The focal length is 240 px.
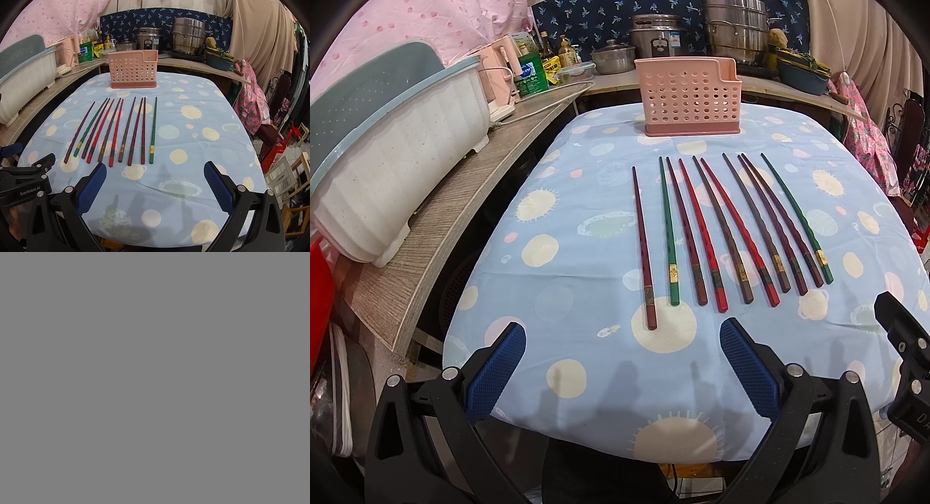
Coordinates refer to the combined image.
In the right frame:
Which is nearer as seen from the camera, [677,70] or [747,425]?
[747,425]

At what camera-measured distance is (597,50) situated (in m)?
0.716

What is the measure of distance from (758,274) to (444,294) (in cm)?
63.8

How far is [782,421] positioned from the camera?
41 millimetres

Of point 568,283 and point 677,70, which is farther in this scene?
point 677,70

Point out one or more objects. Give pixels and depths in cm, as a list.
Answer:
- pink perforated plastic utensil basket (692,97): 33.0 cm

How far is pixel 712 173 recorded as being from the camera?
296mm

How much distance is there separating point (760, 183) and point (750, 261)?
13.7 centimetres

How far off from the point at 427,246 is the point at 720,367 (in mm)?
327

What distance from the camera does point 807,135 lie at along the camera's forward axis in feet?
1.156

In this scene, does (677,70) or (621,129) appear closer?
(677,70)

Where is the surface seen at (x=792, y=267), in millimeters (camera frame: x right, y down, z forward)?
(171, 16, 192)

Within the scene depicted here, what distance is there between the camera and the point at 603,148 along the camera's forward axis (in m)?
0.394

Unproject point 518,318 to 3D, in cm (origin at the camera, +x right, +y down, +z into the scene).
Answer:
(-10.1, 6.6, 21.4)

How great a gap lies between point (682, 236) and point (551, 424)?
0.217 meters

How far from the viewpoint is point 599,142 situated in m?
0.412

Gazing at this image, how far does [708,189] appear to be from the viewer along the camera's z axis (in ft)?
0.916

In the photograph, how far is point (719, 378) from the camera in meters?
0.152
